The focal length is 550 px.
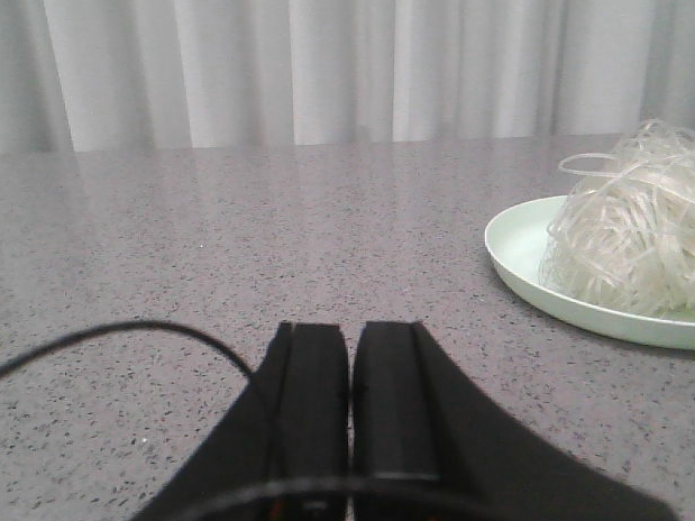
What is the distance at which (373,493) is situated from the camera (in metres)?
0.065

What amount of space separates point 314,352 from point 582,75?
685 millimetres

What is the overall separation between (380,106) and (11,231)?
444 mm

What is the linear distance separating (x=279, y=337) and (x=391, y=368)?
2.2 centimetres

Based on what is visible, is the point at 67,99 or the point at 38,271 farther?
the point at 67,99

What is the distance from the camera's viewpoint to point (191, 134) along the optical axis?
2.268ft

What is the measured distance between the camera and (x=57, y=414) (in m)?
0.245

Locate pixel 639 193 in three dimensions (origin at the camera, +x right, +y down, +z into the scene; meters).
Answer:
(0.147, -0.034, 0.277)

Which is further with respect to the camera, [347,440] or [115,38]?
[115,38]

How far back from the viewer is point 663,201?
0.894 ft

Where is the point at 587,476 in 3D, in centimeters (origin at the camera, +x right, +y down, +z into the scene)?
(2.8, 2.5, 6.7)

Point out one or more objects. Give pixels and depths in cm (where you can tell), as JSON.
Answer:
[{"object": "plate", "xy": [520, 254], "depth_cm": 36.4}, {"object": "thin black cable", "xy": [113, 328]}]

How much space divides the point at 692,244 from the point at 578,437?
0.114 meters

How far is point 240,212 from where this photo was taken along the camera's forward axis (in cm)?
47.4

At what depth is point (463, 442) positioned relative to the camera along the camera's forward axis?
73 millimetres

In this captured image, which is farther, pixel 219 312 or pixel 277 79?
pixel 277 79

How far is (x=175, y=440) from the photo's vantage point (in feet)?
0.745

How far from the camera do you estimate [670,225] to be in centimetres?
26.6
